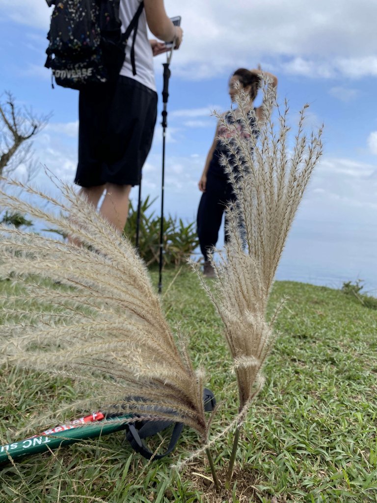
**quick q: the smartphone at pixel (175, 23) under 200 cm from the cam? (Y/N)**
N

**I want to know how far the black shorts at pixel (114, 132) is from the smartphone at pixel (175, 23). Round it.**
91 cm

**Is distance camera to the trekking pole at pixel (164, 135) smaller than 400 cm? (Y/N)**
Y

